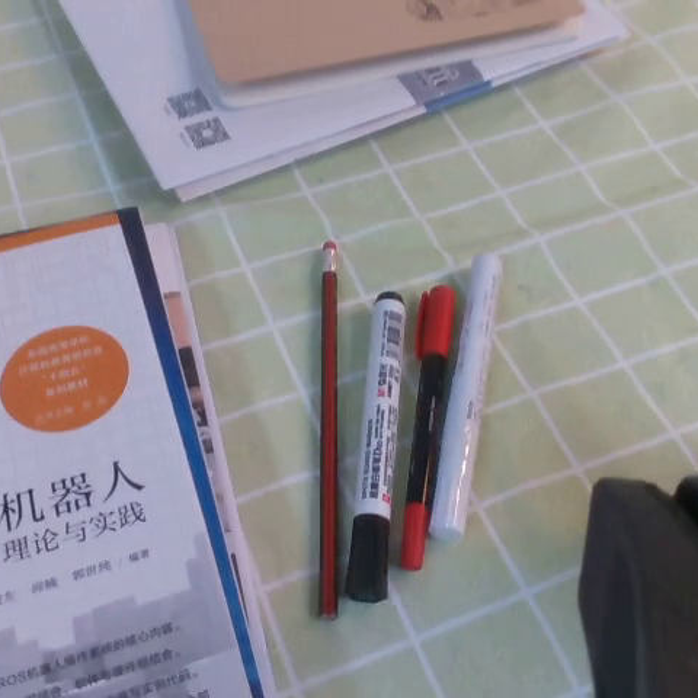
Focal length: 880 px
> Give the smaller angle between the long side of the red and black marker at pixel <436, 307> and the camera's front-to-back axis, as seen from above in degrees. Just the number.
5
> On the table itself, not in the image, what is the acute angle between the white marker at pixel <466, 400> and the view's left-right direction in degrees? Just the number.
78
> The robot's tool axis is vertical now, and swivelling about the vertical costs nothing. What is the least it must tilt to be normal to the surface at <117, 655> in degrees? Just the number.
1
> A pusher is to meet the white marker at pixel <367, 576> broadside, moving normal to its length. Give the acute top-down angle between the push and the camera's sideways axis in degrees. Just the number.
3
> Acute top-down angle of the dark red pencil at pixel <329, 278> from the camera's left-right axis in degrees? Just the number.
89
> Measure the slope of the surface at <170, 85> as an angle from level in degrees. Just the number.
1
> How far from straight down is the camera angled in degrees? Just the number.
35
